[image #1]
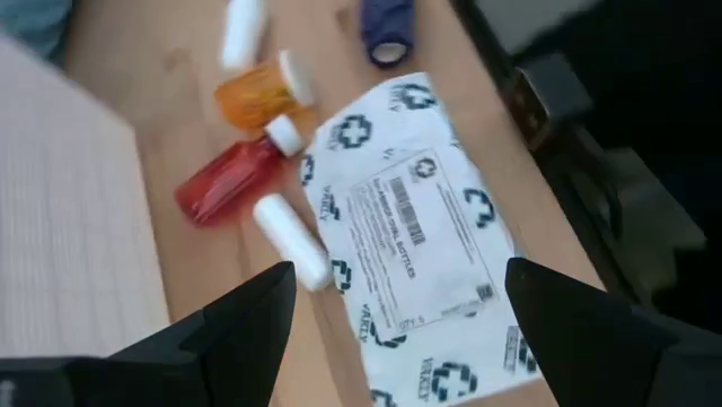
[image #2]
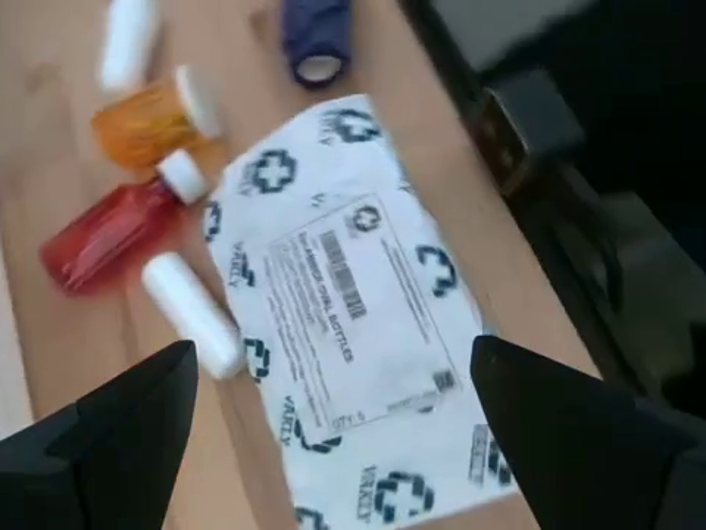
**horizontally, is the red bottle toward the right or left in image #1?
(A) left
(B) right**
A

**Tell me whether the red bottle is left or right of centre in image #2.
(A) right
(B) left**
B

